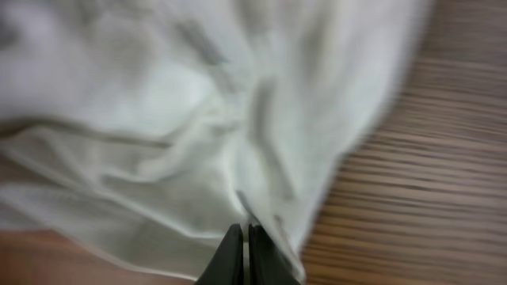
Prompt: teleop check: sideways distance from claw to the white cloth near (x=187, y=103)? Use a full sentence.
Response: Centering the tool tip on the white cloth near (x=187, y=103) calls for a sideways translation of 3.1 cm left.

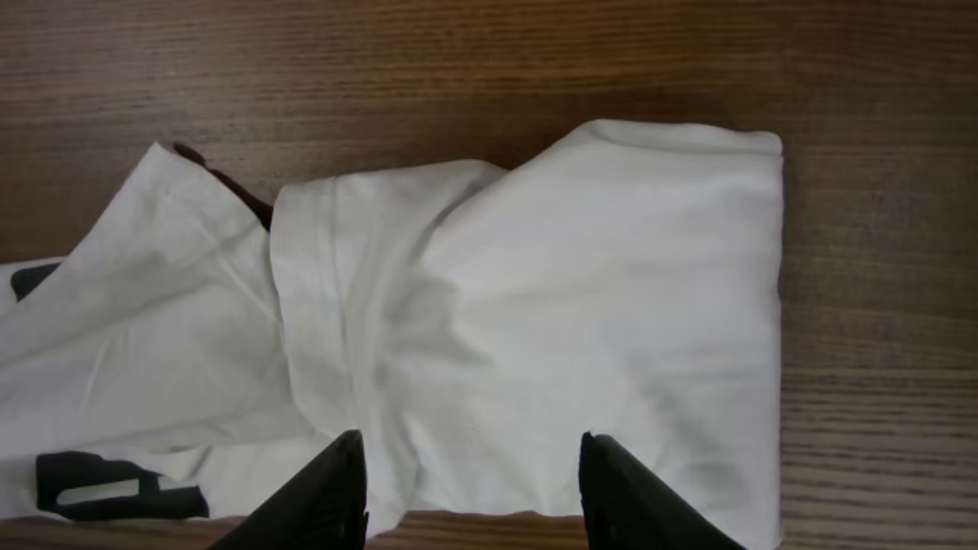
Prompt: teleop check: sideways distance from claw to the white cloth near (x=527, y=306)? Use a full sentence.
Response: Centering the tool tip on the white cloth near (x=527, y=306) calls for a sideways translation of 1.6 cm right.

